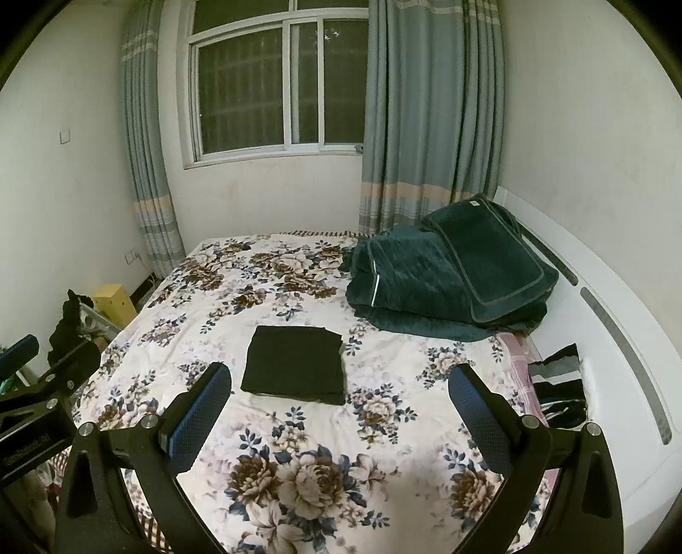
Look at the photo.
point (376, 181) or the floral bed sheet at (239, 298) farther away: point (376, 181)
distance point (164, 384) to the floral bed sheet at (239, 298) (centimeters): 50
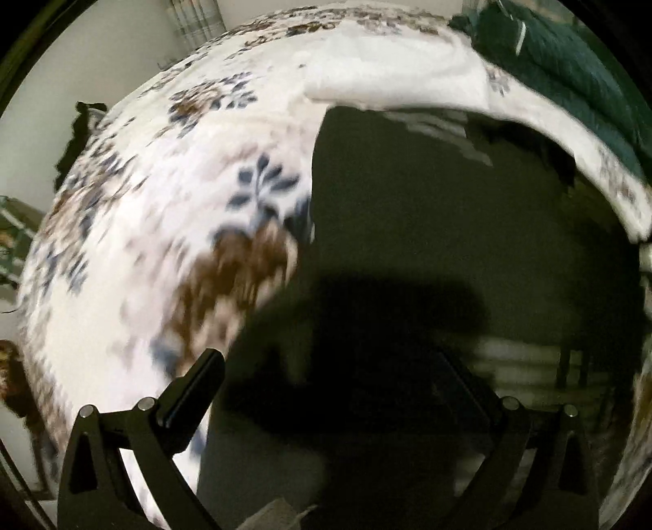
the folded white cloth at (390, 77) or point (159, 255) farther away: folded white cloth at (390, 77)
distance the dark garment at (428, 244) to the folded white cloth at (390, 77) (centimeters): 23
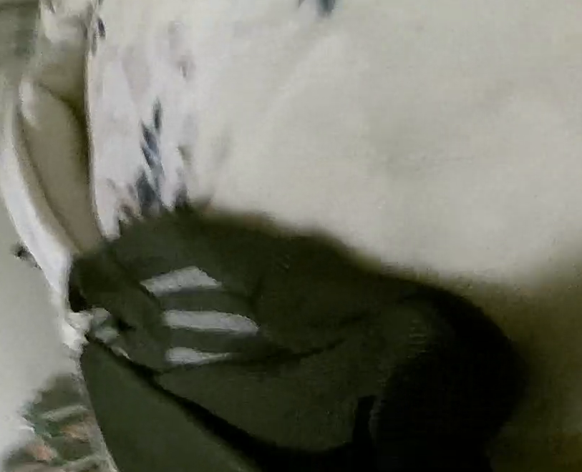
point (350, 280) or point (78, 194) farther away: point (78, 194)
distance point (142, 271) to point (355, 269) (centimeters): 17
